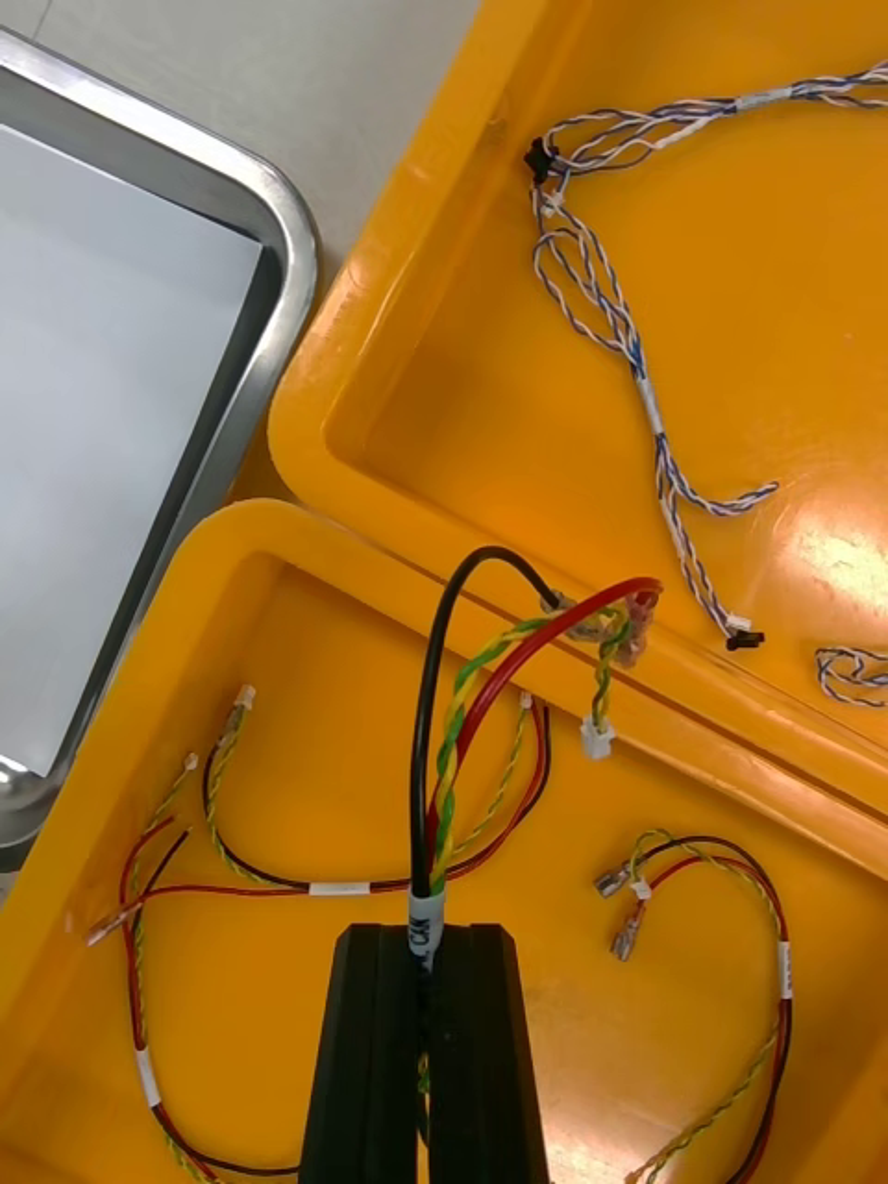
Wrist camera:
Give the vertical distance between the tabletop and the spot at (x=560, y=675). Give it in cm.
6.2
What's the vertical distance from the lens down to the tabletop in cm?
26.9
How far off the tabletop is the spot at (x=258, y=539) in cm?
6.4
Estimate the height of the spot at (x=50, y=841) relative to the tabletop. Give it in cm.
6.1
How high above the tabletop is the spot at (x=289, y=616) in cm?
0.0
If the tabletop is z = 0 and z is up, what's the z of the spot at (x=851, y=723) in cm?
0.0
